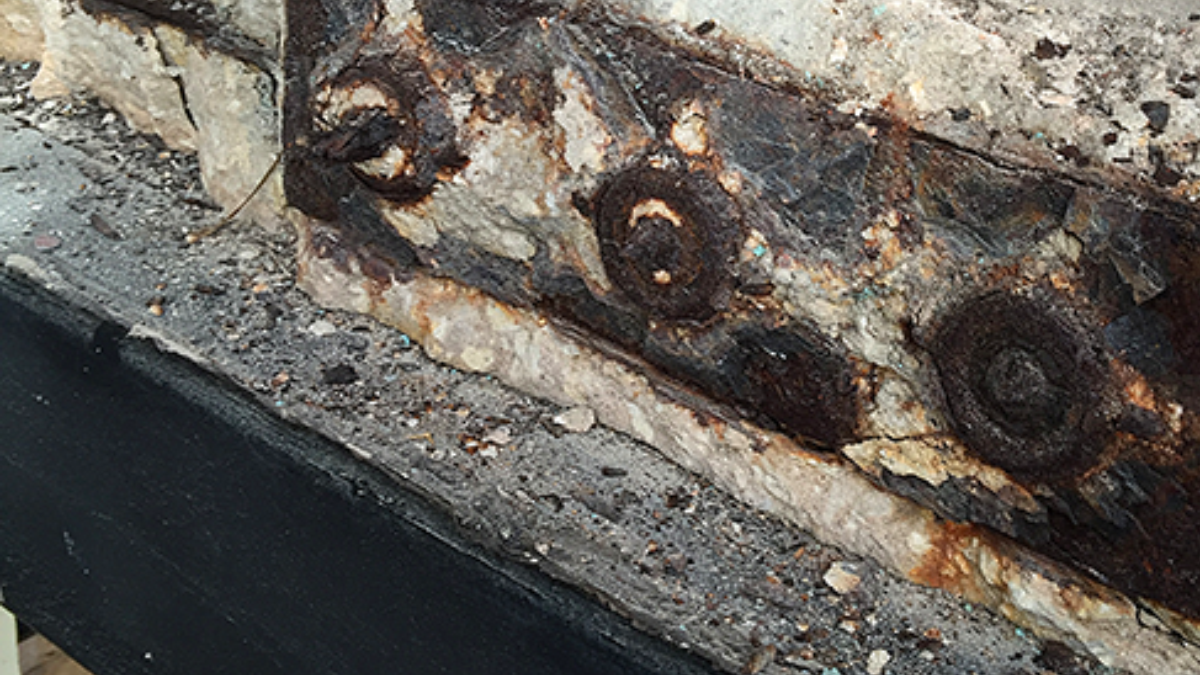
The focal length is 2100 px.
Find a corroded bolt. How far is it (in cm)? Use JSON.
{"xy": [1023, 383], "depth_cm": 51.0}
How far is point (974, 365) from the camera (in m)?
0.520
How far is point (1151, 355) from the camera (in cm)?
49.1
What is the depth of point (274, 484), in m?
0.601
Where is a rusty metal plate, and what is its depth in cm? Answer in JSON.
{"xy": [816, 269], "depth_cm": 54.0}
